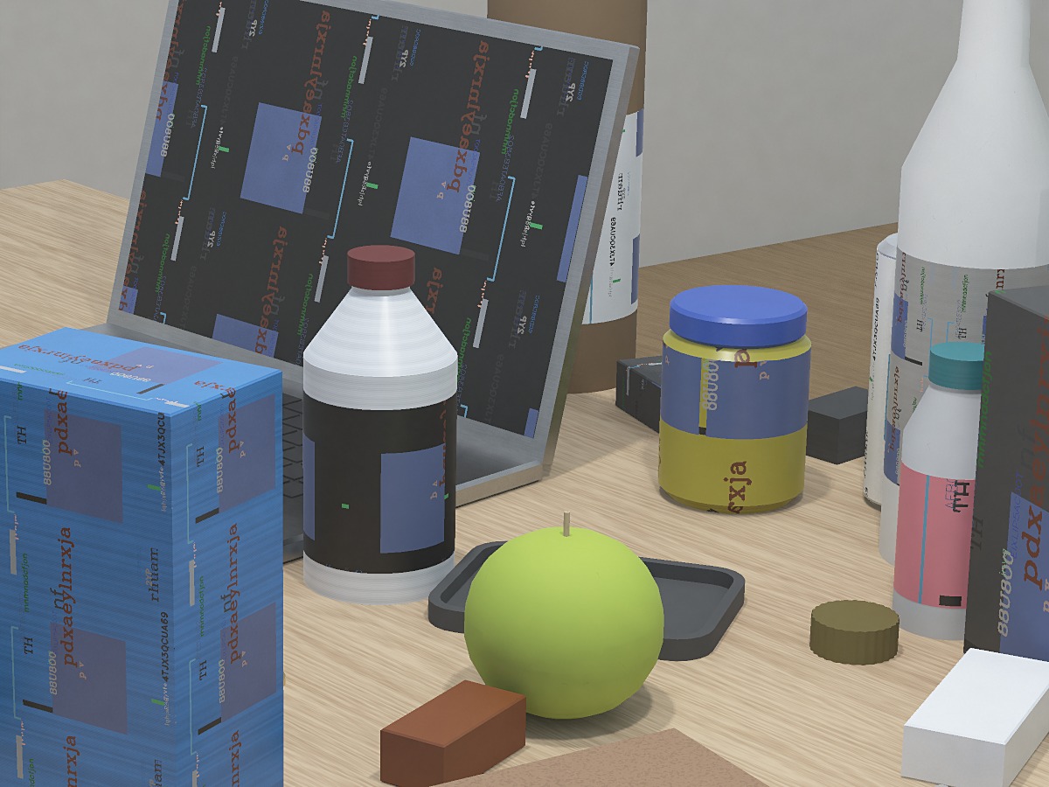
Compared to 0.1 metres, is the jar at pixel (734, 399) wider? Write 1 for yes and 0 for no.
0
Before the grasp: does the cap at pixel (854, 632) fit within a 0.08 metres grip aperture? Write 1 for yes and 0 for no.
1
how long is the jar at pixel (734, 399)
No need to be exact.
0.1 metres
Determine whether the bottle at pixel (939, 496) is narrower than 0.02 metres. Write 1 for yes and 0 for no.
0
